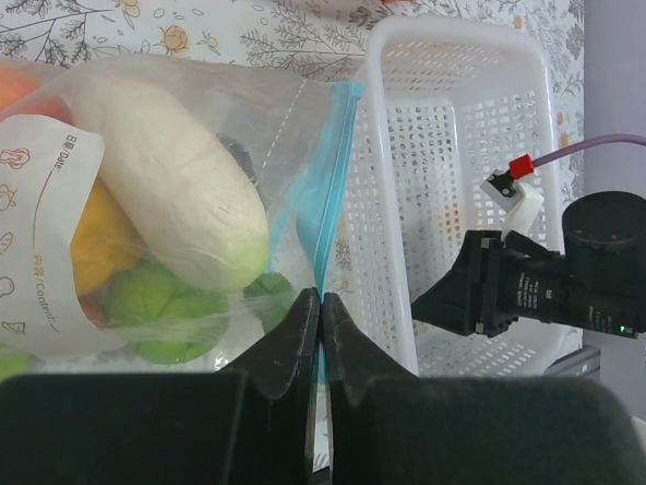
What's the as-the-crow-flies distance from the spot at (479, 324) to the spot at (112, 197) in meters? Roughly is fine. Tell me briefly.
Estimated: 0.33 m.
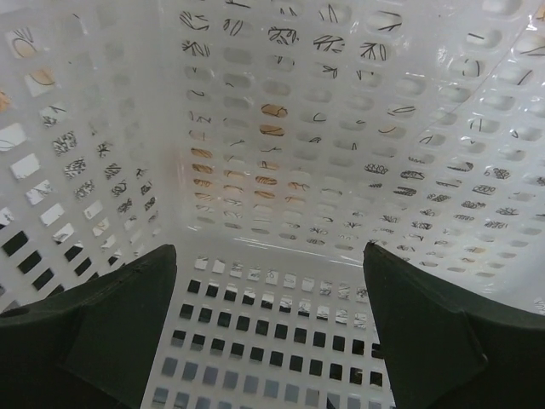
What's the as-the-crow-flies distance from the spot at (289, 132) to the spot at (336, 311) in meters? Roughly is fine. Tell me briefly.
Estimated: 0.10 m.
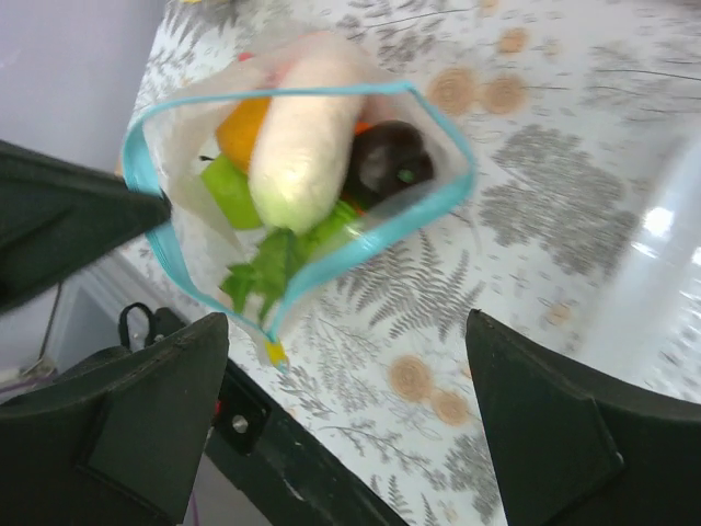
What's the as-the-crow-flies distance from the spot at (115, 398) to the spot at (653, 228) in meters? Roughly is fine. Tell me briefly.
Estimated: 0.32 m.
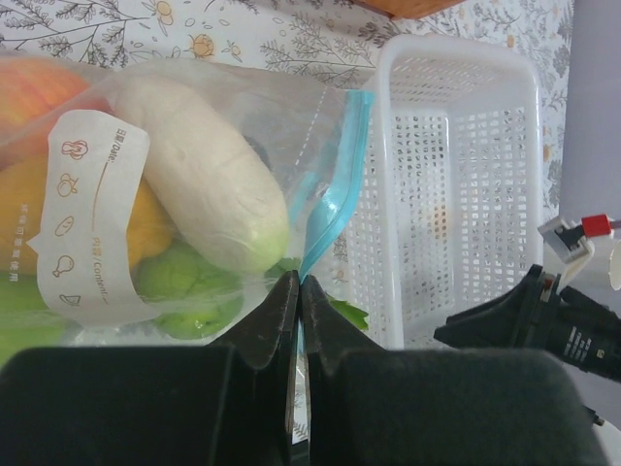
What's the as-the-crow-flies distance from the spot at (536, 311) to the spot at (385, 253) in meters? Roughly is fine. Tell me briefly.
Estimated: 0.15 m.
